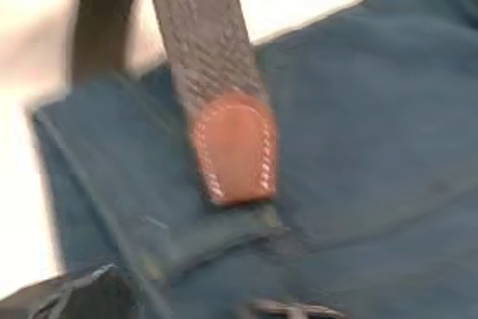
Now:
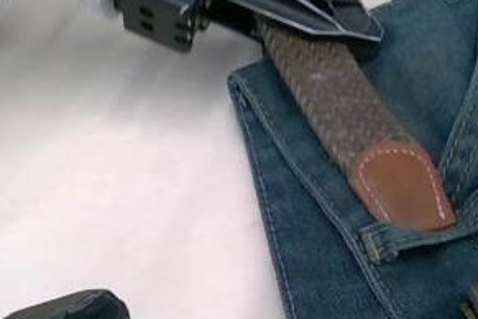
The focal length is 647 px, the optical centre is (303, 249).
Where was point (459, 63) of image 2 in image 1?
hidden
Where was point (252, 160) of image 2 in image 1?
[38, 189]
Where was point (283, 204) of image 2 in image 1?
[69, 232]
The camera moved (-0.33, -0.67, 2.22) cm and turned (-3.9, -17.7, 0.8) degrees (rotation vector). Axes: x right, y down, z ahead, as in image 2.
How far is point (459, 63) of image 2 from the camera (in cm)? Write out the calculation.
Match in image 1: hidden, so can't triangulate
Depth ≈ 25.9 cm
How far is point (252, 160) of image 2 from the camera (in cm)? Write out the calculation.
Match in image 1: (38, 189)
Lens distortion: small
Without the rotation = (38, 189) rotated by (3.9, 17.7, -0.8) degrees = (249, 152)
Parallax in y = 152 − 160 = -8 px, too small to triangulate
Depth ≈ 25.1 cm
